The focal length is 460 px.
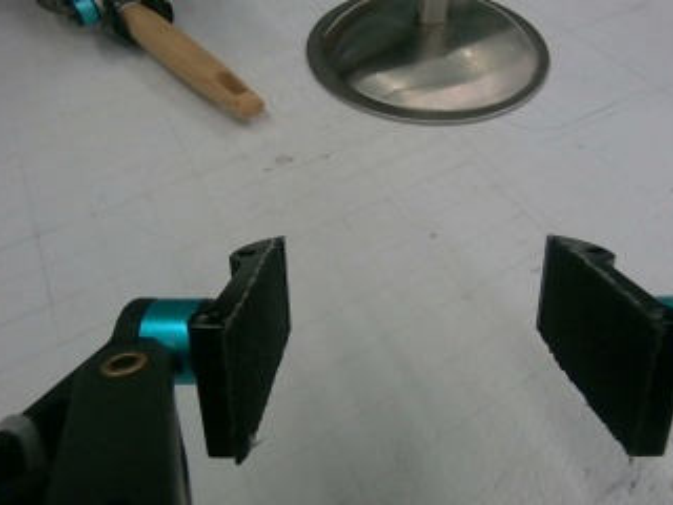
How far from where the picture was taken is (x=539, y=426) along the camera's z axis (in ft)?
0.478

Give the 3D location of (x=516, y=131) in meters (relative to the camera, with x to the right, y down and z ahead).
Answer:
(0.093, -0.063, 0.231)

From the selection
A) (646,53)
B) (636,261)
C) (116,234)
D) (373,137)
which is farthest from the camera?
(646,53)

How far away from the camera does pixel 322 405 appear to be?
155 millimetres

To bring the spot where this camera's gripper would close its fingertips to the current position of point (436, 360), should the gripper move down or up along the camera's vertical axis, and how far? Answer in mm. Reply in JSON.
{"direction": "down", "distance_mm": 32}

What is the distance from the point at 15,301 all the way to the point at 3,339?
0.053ft

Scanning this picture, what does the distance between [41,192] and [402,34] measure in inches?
8.27

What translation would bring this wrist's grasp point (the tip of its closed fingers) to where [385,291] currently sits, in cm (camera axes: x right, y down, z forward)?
(0.3, 0.9, 6.8)

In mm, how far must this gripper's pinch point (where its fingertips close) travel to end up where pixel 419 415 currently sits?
63

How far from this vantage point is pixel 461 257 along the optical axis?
0.613 feet

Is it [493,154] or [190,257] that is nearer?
[190,257]

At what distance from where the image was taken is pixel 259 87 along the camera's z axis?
263mm

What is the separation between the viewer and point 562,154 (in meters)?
0.219

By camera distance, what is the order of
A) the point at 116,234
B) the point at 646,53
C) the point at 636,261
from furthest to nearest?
the point at 646,53 > the point at 116,234 > the point at 636,261

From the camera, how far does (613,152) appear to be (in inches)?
8.62

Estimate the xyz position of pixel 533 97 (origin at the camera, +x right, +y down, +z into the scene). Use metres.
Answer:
(0.109, -0.086, 0.246)

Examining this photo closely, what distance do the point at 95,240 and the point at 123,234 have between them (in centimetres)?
1.1

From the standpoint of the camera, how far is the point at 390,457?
5.66 inches

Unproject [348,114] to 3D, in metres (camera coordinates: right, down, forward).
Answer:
(0.007, -0.074, 0.245)

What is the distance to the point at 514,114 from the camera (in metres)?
0.239

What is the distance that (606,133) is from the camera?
0.746 ft

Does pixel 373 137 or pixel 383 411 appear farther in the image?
pixel 373 137

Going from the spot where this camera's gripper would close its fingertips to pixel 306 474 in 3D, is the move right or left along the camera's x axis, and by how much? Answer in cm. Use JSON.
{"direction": "left", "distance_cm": 2.6}

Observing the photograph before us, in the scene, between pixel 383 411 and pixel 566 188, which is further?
pixel 566 188

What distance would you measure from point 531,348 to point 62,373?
16.8 centimetres

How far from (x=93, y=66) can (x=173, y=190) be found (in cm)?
12.5

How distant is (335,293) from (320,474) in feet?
0.215
